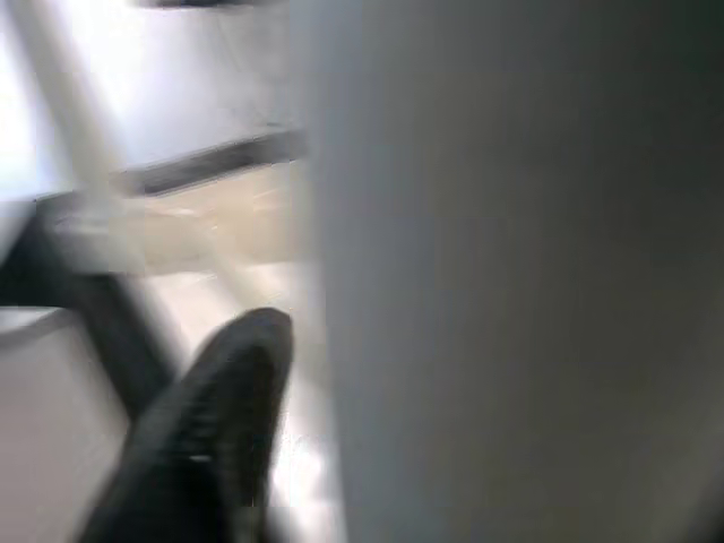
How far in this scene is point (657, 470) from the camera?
68 millimetres

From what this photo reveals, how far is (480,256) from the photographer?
0.186 ft

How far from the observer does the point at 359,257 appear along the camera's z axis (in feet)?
0.20

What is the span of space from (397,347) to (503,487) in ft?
0.10

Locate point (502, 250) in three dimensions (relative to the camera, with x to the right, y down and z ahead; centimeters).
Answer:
(1.7, -0.2, 5.6)

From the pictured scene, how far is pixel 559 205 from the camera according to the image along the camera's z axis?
0.05m

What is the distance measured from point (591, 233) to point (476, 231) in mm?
13

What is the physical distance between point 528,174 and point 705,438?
4.4 cm

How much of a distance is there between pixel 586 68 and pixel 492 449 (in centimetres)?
5.3

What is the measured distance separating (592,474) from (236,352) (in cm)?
6.3

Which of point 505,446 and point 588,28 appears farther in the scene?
point 505,446

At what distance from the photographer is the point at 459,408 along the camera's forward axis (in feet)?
0.22

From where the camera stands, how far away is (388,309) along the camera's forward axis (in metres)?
0.06

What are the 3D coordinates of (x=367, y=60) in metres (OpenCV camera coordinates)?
(0.001, -0.023, 0.053)

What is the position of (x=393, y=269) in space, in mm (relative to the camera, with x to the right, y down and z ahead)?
(4, 1, 60)

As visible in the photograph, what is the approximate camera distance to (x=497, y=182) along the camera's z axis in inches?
2.09

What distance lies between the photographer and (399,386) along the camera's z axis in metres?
0.07

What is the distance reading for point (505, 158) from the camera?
0.05 m
